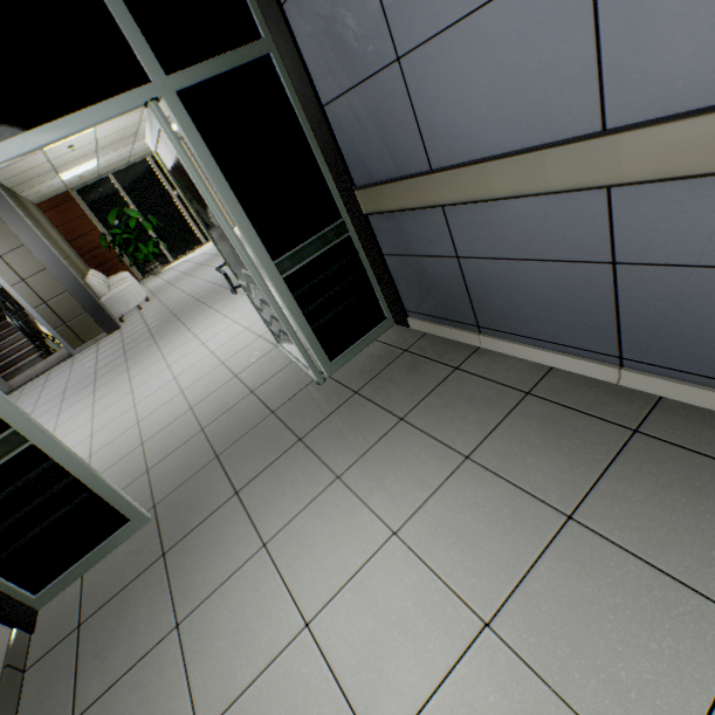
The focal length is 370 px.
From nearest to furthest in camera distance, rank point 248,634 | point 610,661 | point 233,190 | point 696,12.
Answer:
point 696,12 → point 610,661 → point 248,634 → point 233,190

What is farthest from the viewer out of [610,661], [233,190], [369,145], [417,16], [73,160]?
[73,160]

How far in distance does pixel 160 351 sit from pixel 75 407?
4.14ft

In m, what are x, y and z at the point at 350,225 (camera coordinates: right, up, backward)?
(-0.05, 0.97, -2.73)

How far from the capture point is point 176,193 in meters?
13.4

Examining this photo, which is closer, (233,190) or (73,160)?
(233,190)

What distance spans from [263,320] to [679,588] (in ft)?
10.3

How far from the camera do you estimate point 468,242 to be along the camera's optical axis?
201 centimetres

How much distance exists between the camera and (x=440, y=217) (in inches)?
80.6

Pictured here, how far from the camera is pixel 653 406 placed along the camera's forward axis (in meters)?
1.65

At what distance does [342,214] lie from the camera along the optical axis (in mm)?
2682

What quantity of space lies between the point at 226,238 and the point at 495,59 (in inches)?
72.3

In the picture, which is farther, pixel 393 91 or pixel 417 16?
pixel 393 91

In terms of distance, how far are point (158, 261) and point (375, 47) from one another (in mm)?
14161

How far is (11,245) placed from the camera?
6777mm

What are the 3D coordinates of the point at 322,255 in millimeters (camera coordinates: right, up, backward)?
(-253, 735, -2694)

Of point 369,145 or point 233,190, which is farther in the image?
point 233,190

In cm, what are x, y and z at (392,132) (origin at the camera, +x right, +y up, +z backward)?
(18, 117, -194)

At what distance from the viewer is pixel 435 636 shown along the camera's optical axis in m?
1.31

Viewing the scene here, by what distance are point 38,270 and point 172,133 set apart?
7.18 meters

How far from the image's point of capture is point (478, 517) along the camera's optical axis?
1578 mm

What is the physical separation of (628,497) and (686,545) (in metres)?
0.21

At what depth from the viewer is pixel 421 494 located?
178 centimetres
